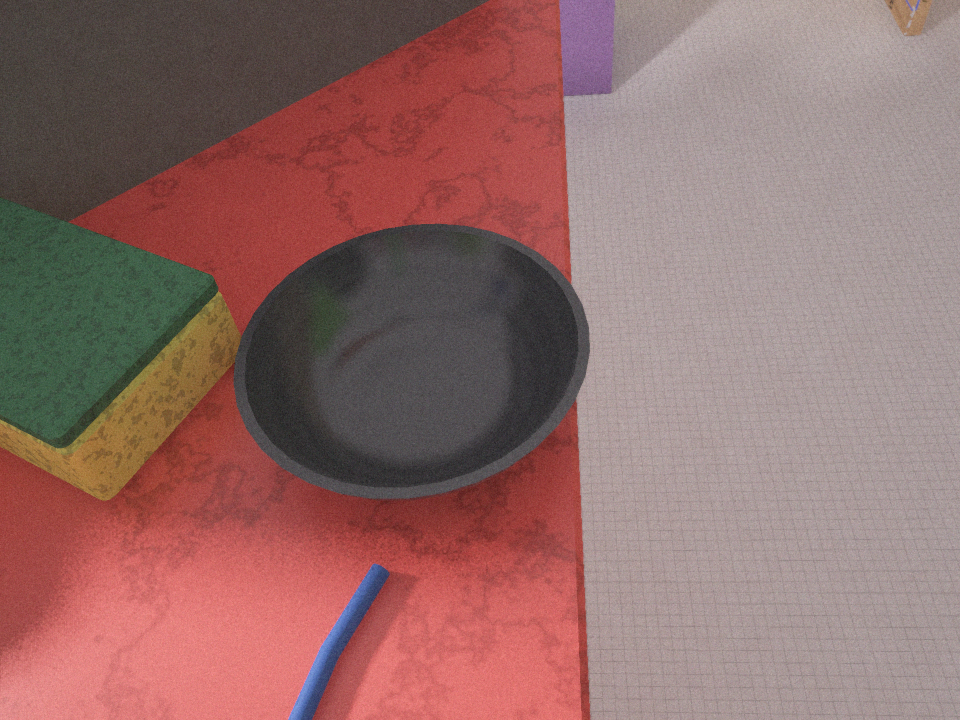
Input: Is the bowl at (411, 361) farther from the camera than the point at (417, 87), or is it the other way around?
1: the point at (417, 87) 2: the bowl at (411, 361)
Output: 1
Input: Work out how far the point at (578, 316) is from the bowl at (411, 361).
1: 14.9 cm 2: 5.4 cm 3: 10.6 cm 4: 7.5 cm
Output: 2
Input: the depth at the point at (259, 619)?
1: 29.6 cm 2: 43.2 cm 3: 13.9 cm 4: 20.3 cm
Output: 4
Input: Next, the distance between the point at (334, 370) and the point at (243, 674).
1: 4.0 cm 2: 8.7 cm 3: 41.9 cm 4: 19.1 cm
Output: 2
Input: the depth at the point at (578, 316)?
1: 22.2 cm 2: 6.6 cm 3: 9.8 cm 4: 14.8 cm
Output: 1
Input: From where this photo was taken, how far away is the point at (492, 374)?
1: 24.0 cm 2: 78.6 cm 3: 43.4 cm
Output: 1
